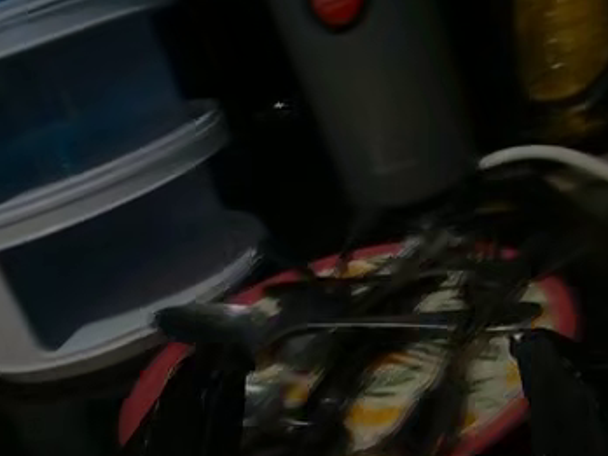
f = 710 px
(1) Compare the depth of the spot at x=98, y=168 and the spot at x=481, y=259; which is closer to the camera?
Solution: The spot at x=481, y=259
(2) What is the distance between the camera and the spot at x=502, y=308?
Solution: About 12.9 inches
(3) In this image, which is closer: the spot at x=140, y=369 or the spot at x=444, y=151?
Solution: The spot at x=140, y=369
(4) The spot at x=269, y=367 further away than the spot at x=9, y=395?
Solution: No
(5) How distant is the spot at x=140, y=369 from the spot at x=9, y=395?
Solution: About 3.9 inches
(6) how far the spot at x=269, y=367 from the spot at x=98, y=168
Solution: About 6.6 inches
(7) The spot at x=502, y=308 and the spot at x=481, y=259: distance?
Solution: About 1.9 inches
